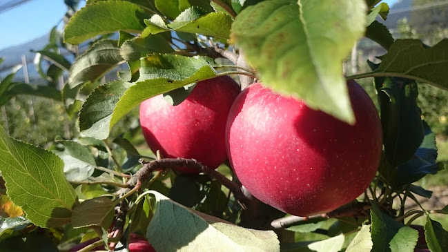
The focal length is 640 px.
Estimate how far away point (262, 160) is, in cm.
35.9
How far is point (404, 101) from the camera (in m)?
0.442
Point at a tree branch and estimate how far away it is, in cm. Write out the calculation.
Position in the image: (185, 163)
Edge pixels: (141, 168), (240, 186)
Apparent size = sqrt((240 - 141)**2 + (186 - 168)**2) = 101 px
Actual size ~ 6.5 cm
Distance = focal length * actual size / apparent size = 640 * 6.5 / 101 = 41.2 cm
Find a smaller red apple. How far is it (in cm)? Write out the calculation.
Position in the image: (191, 123)
Edge pixels: (148, 146), (239, 92)
Apparent size = sqrt((239 - 148)**2 + (146 - 92)**2) = 106 px
Actual size ~ 7.1 cm
Distance = focal length * actual size / apparent size = 640 * 7.1 / 106 = 42.9 cm
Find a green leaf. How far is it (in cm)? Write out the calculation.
Position in the image: (163, 81)
Edge pixels: (112, 114), (206, 59)
Apparent size = sqrt((206 - 112)**2 + (114 - 59)**2) = 109 px
Actual size ~ 6.3 cm
Distance = focal length * actual size / apparent size = 640 * 6.3 / 109 = 37.0 cm
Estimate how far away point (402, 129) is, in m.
0.439
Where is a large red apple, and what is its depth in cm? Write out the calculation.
Position in the image: (302, 150)
Edge pixels: (226, 137), (377, 162)
Apparent size = sqrt((377 - 226)**2 + (162 - 137)**2) = 153 px
Actual size ~ 8.6 cm
Distance = focal length * actual size / apparent size = 640 * 8.6 / 153 = 36.0 cm
